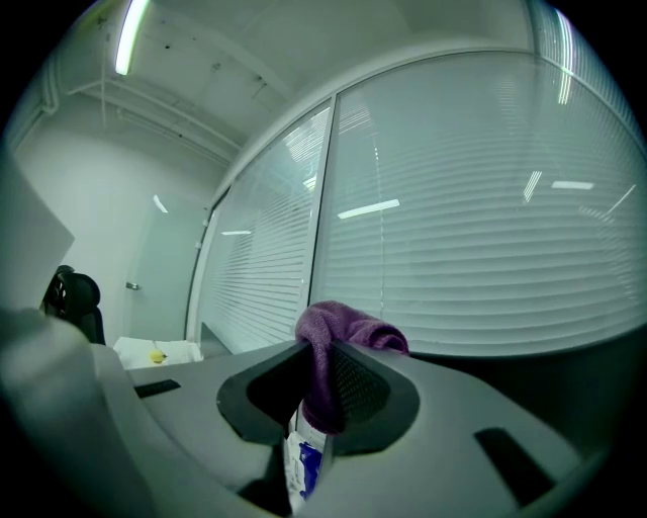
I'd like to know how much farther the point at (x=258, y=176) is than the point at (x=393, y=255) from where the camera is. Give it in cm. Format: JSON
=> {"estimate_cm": 61.5}
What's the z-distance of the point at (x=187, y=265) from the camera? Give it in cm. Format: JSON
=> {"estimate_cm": 168.2}
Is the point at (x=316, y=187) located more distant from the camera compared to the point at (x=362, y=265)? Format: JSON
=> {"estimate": true}
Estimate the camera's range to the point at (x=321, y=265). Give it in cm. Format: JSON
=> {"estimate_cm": 36.3}
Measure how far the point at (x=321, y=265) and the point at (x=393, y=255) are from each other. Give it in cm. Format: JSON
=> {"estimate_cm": 16.5}
